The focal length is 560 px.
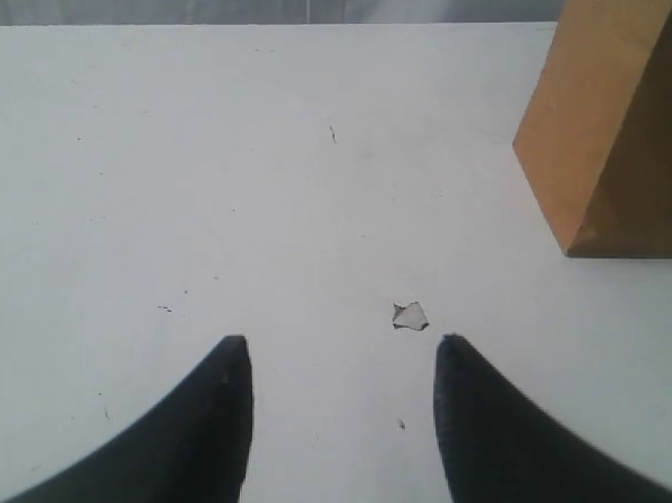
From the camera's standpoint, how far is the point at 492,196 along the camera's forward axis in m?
0.417

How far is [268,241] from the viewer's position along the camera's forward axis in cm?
36.5

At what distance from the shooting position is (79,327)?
1.001 ft

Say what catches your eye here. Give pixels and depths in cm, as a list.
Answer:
- small white scrap (408, 317): 32.0 cm

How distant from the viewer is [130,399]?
273 mm

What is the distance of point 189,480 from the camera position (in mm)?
82

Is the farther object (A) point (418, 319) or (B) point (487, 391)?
(A) point (418, 319)

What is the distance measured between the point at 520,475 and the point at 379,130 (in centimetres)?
43.4

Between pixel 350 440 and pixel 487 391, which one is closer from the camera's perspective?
pixel 487 391

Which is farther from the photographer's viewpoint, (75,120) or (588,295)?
(75,120)

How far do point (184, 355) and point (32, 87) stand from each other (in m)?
0.369

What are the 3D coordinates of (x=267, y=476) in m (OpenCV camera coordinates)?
(-0.030, 0.097, 0.247)

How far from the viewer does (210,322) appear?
31.0 cm

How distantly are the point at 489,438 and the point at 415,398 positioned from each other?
196 millimetres

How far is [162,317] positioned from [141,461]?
0.250 meters

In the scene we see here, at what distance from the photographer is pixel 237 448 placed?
111 millimetres

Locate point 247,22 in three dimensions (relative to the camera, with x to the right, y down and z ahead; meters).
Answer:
(-0.118, -0.305, 0.730)

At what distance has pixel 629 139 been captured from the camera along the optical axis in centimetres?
30.5
